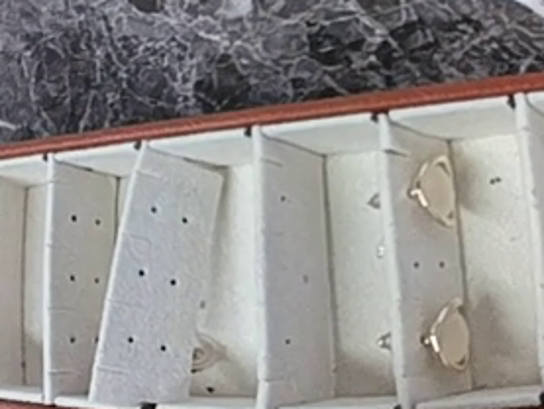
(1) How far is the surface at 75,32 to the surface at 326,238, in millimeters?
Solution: 95 millimeters.
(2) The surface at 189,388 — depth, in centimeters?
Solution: 14.4 centimeters.
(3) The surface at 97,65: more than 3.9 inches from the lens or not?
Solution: Yes.
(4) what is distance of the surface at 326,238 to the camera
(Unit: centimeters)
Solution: 13.6 centimeters.
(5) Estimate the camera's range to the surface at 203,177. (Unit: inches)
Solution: 5.7 inches.
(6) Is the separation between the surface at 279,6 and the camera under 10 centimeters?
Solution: No.
